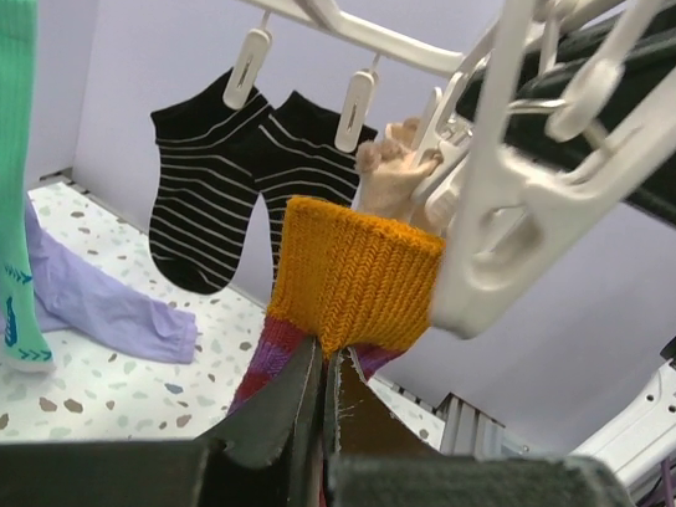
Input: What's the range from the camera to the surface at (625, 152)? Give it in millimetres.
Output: Approximately 101 mm.
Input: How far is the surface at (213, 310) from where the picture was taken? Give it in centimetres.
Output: 69.2 cm, roughly.
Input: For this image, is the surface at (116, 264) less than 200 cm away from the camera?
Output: yes
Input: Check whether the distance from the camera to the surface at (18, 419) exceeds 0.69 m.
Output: no
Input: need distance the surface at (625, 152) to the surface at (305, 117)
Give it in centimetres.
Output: Around 23.7 cm, point to point.
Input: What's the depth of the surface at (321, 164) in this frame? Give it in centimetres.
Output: 32.1 cm or so.
